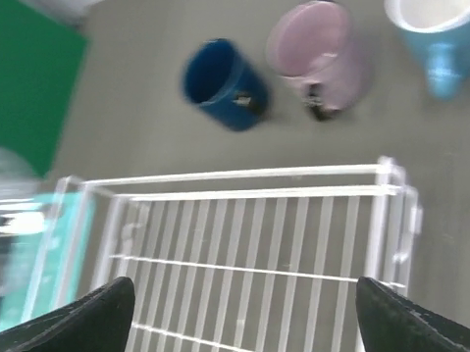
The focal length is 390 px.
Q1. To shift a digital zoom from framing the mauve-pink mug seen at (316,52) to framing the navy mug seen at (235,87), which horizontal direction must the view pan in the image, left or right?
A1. Left

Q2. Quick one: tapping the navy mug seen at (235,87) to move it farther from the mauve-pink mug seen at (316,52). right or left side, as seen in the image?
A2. Right

